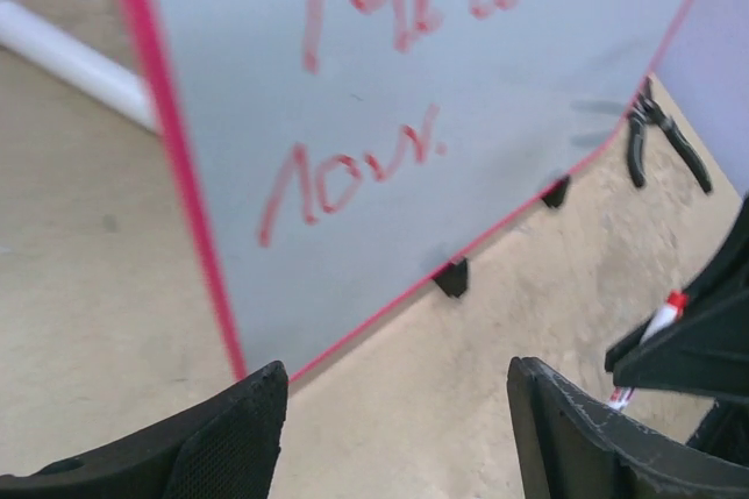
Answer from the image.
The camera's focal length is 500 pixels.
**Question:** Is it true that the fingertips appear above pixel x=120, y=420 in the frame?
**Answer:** yes

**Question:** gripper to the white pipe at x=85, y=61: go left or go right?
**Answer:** left

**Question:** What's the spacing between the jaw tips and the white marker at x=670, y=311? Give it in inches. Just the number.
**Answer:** 6.8

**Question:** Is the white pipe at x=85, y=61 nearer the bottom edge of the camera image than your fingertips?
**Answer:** no

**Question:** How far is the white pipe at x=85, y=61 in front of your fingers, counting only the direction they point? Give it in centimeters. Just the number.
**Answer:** 21.3

